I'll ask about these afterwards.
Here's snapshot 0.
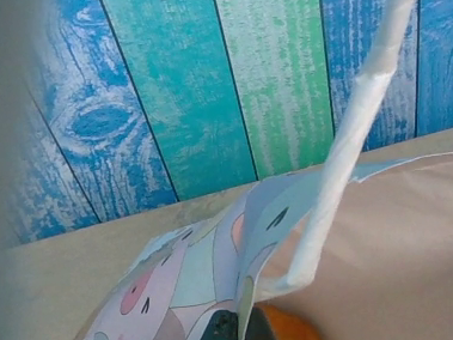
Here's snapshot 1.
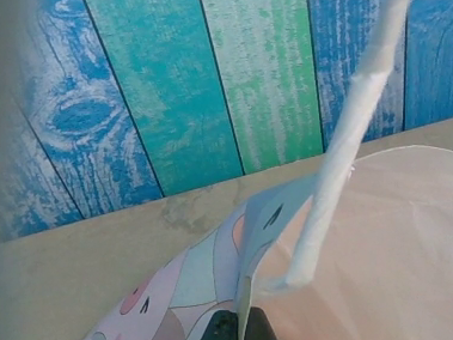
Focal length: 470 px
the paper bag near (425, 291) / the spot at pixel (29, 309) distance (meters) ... 0.38
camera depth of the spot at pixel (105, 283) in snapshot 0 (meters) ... 0.46
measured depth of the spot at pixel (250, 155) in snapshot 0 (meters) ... 0.52
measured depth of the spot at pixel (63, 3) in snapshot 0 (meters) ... 0.40
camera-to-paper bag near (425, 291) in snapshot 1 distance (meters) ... 0.17
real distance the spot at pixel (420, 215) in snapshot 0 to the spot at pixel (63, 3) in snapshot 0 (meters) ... 0.36
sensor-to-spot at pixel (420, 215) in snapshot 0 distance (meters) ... 0.15
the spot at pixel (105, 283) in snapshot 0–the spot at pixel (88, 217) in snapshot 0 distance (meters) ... 0.11
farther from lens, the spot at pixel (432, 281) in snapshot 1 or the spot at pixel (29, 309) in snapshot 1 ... spot at pixel (29, 309) in snapshot 1
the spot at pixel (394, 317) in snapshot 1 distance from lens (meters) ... 0.17
